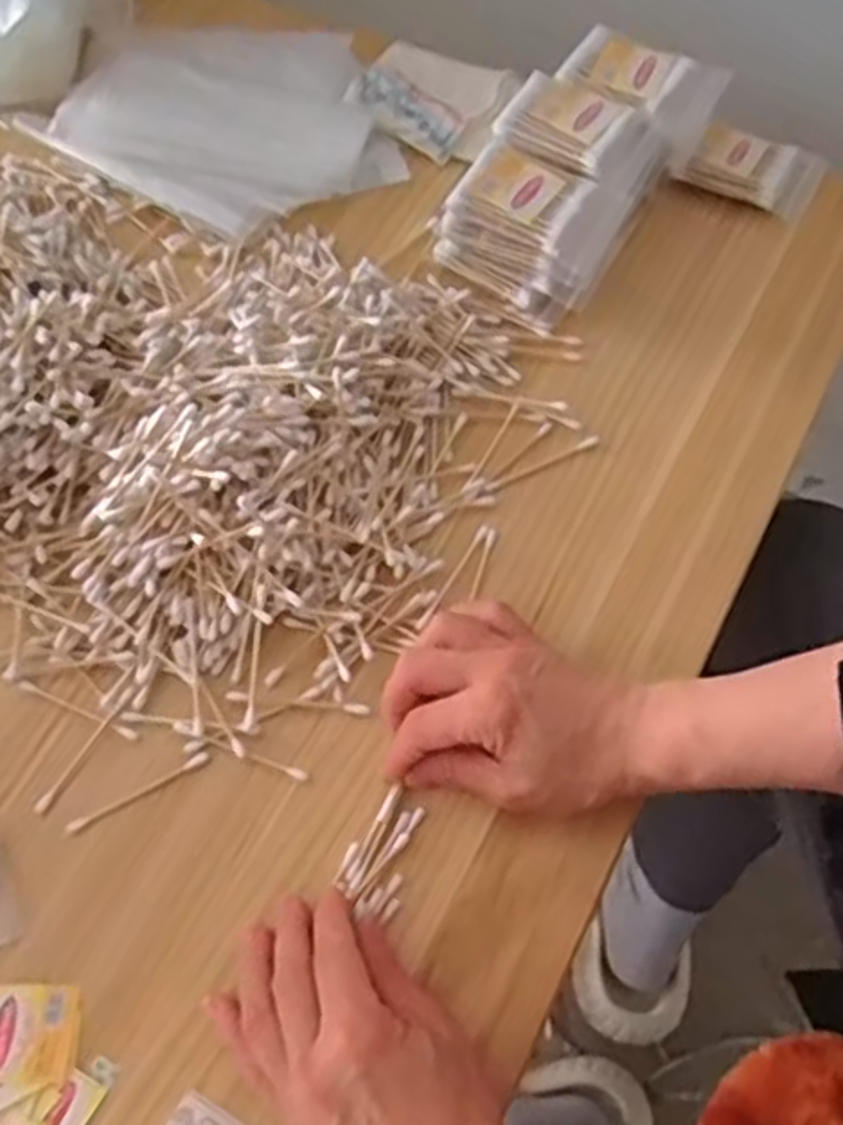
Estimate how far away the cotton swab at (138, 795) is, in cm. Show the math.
Edges: (65, 834), (211, 754)
Physical size ≈ 7.6 cm
Size in the image = √((211 − 65)² + (834 − 754)²) = 166 px
Focal length ≈ 1010 px
Distance = focal length × physical size ÷ size in the image = 1010 × 7.6 ÷ 166 = 46.2 cm
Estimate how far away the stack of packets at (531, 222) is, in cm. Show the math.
Edges: (454, 187), (601, 273)
Physical size ≈ 9.7 cm
Size in the image = √((601 − 454)² + (273 − 187)²) = 170 px
Distance = focal length × physical size ÷ size in the image = 1010 × 9.7 ÷ 170 = 57.6 cm
